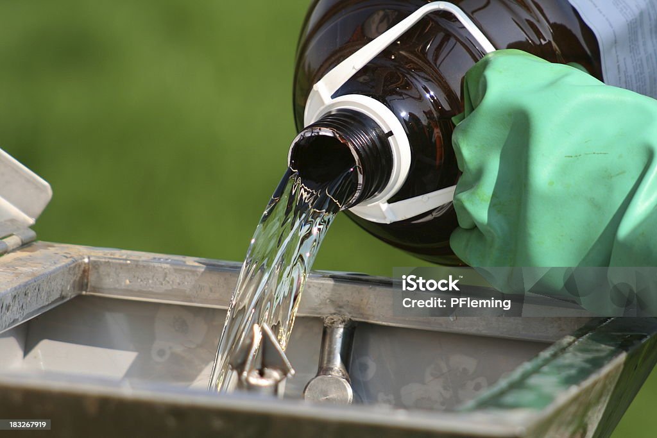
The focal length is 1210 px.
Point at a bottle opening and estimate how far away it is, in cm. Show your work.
Pixel: (344, 154)
Opposite edges: (293, 141), (390, 167)
Span in pixels = sqrt((390 - 293)^2 + (167 - 141)^2) = 100 px
Real span ≈ 4.6 cm
Depth = focal length * real span / span in pixels = 1210 * 4.6 / 100 = 55.7 cm
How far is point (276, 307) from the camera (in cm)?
55.3
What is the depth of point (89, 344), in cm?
60.0
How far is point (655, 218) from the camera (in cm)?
48.9
